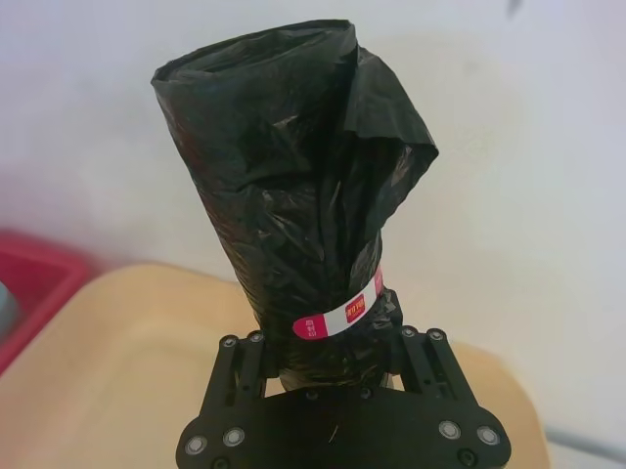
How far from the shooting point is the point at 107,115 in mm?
250

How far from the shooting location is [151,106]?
23.6cm

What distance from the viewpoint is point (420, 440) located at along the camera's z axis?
9.9 cm

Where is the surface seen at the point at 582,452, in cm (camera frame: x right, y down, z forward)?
(22.0, 18.0, 31.3)

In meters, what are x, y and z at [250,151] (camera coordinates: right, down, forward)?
(-0.015, -0.019, 0.088)

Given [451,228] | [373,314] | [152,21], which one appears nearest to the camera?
[373,314]

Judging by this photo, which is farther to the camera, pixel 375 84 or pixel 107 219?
pixel 107 219

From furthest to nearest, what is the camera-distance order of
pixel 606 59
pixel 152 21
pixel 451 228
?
pixel 451 228, pixel 152 21, pixel 606 59

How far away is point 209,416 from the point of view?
0.358 feet

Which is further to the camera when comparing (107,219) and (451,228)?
(107,219)

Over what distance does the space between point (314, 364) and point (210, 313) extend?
8.74 inches

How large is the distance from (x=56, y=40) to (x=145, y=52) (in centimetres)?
5.9

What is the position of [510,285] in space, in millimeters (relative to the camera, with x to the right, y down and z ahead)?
(128, 34, 251)

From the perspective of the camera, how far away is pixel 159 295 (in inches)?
13.17

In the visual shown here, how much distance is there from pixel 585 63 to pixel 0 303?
37.2 cm

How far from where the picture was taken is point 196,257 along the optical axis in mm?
321

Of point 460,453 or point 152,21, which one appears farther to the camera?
point 152,21

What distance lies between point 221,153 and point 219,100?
13mm

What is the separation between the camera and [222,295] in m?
0.32

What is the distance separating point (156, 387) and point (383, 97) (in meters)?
0.31

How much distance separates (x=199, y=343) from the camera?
1.137 feet

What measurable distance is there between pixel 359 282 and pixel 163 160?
19.9cm

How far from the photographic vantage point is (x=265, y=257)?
0.11 m
